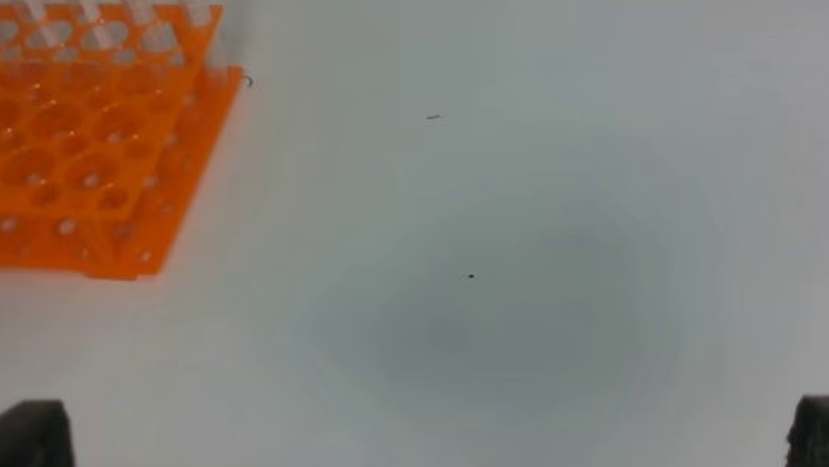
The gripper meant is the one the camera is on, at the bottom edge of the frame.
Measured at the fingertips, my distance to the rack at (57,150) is 16.3in.
